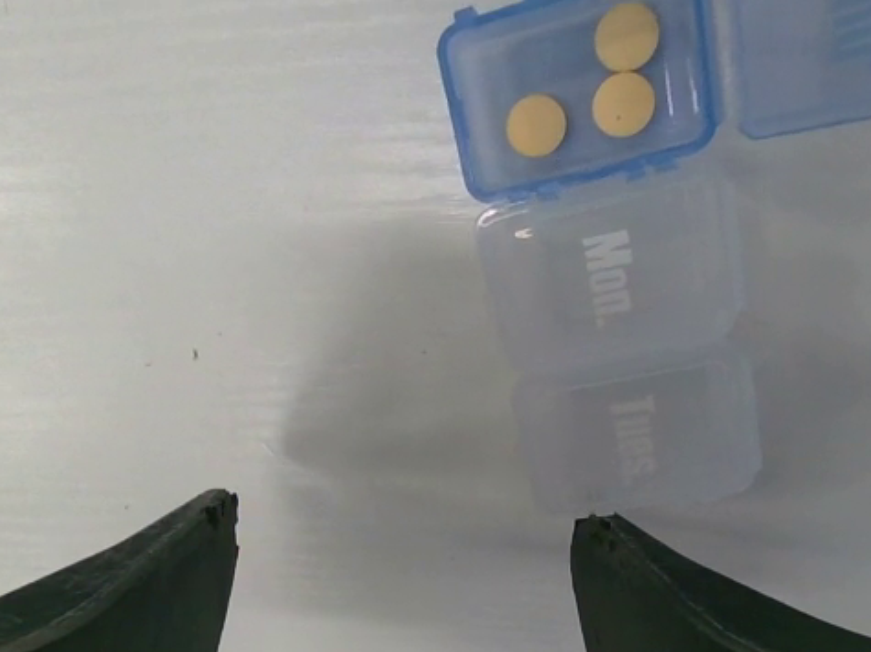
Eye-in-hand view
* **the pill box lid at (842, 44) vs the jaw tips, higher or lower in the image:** higher
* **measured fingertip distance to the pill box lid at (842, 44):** 11.3 centimeters
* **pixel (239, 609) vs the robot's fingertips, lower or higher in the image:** lower
